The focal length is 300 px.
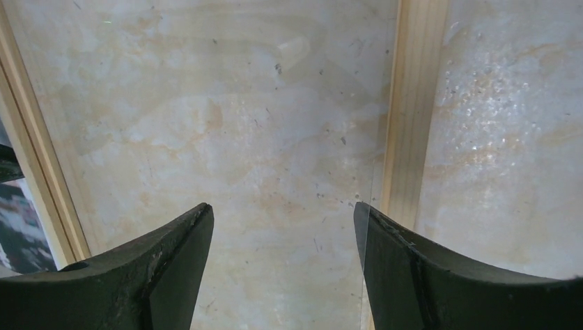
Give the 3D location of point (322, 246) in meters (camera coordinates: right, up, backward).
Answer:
(0.022, -0.057, -0.211)

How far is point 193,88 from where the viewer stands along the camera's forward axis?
0.659ft

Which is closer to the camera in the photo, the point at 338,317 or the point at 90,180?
the point at 338,317

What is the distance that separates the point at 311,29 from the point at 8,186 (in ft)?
1.216

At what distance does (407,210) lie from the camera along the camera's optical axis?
174 millimetres

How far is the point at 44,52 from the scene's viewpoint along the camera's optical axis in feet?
0.780

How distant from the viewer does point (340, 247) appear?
0.206m

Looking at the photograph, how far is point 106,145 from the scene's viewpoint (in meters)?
0.251

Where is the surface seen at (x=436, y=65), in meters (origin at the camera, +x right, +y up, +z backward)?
(0.069, 0.048, -0.143)

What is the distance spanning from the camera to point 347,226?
198 mm

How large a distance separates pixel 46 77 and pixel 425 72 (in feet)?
0.947

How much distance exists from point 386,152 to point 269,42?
91 millimetres

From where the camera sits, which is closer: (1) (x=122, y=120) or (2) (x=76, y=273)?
(2) (x=76, y=273)

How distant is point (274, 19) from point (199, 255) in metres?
0.129

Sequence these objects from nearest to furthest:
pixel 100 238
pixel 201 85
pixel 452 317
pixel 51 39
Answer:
pixel 452 317
pixel 201 85
pixel 51 39
pixel 100 238

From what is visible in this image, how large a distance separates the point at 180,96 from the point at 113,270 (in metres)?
0.159

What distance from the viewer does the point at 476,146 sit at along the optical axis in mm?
153

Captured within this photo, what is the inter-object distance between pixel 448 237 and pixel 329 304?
10.5 centimetres

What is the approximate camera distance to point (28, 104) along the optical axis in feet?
0.853

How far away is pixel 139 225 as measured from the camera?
27.5 centimetres

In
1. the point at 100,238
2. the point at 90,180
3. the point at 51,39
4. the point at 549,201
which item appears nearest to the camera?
the point at 549,201

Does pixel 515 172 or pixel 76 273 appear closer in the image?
pixel 76 273

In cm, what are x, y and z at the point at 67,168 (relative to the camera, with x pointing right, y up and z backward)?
(-21.4, -0.3, -28.4)
